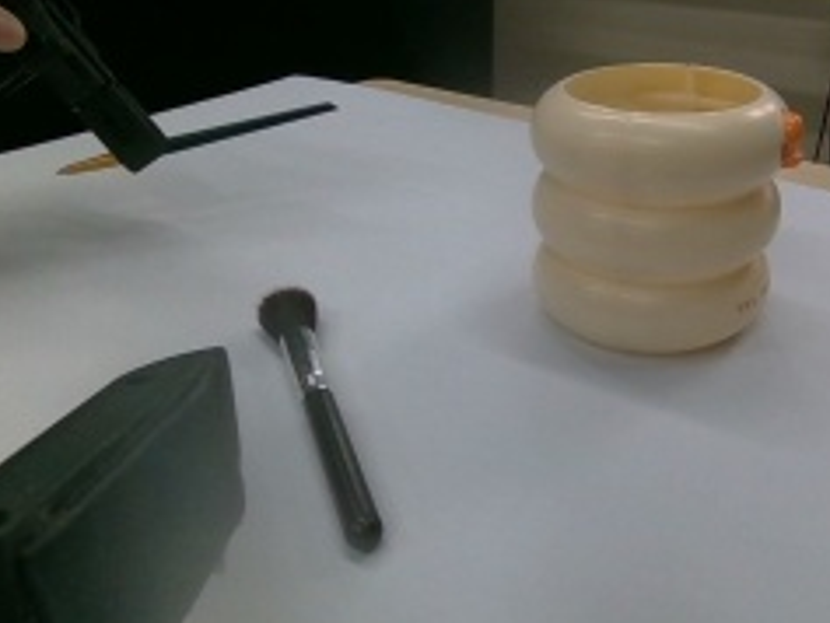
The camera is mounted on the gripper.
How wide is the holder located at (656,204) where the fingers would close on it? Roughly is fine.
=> around 10 cm
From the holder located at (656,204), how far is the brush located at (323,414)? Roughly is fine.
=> around 14 cm
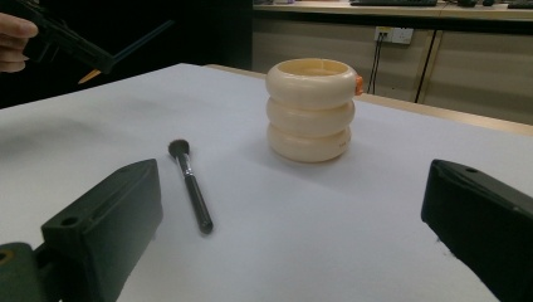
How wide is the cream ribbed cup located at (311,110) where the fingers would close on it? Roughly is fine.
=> around 9 cm
